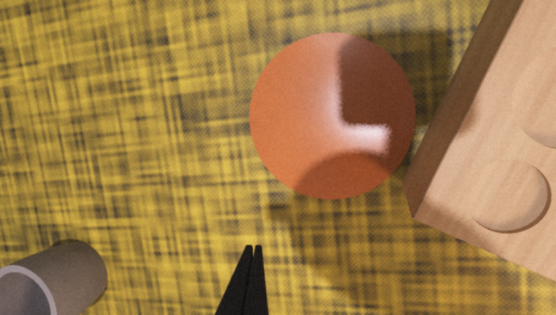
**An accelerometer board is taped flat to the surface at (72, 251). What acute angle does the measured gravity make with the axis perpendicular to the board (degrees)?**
83

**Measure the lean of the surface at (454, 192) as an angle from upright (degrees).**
90

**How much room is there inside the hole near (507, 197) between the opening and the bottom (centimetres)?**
0.3

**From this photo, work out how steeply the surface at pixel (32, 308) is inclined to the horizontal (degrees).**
88

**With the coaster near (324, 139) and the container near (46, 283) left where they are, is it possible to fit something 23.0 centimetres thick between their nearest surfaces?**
no

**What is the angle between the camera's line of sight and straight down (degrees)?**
18

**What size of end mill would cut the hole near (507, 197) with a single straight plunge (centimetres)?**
3.0

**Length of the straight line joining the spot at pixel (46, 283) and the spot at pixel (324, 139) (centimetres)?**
20.4

